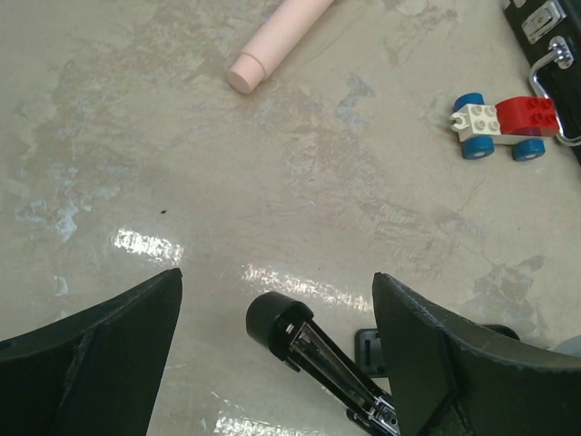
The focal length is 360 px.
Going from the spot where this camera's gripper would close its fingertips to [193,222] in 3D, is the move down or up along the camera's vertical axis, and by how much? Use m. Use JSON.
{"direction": "up", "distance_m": 0.023}

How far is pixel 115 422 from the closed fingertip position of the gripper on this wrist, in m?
0.074

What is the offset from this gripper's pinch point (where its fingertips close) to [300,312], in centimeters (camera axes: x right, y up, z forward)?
(1.0, -3.0, 6.2)

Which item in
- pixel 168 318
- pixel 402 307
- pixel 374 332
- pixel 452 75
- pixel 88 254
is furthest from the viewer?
pixel 452 75

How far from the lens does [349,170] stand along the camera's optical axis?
321 millimetres

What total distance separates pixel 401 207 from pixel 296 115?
0.418ft

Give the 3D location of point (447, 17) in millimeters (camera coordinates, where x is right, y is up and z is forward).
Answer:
(173, 233, 401)

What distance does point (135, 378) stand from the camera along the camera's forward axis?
10.3cm

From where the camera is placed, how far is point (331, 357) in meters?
0.218

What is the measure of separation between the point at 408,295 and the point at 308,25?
297 mm

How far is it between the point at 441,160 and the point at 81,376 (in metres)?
0.346

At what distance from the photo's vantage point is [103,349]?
0.085 metres

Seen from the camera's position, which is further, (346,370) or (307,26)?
(307,26)

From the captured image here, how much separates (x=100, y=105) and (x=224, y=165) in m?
0.108

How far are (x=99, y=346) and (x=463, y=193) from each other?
34.2cm

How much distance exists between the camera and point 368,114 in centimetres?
34.1

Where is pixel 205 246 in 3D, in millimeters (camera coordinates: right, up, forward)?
(-70, -20, 273)

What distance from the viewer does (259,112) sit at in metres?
0.313

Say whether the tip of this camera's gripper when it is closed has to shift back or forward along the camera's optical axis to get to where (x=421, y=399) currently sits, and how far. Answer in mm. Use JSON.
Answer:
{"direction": "back", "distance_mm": 56}

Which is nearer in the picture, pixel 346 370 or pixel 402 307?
pixel 402 307

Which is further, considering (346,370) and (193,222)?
(193,222)

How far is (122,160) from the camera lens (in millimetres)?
273

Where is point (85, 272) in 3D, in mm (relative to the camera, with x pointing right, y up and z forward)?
(-149, -36, 249)

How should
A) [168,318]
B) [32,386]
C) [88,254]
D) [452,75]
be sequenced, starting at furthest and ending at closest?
[452,75] > [88,254] > [168,318] > [32,386]

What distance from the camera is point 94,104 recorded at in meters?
0.279

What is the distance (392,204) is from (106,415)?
279 millimetres

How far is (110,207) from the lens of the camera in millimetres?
263
